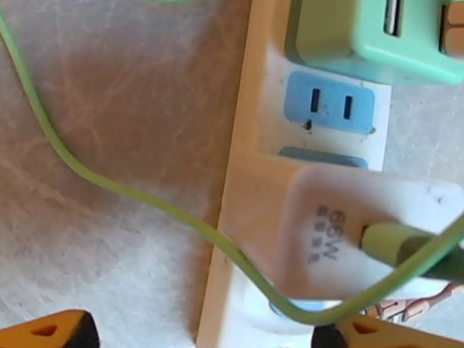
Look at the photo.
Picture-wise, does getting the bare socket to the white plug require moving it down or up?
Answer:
down
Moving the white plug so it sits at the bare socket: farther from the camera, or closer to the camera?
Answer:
farther
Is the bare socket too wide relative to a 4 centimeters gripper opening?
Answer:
no
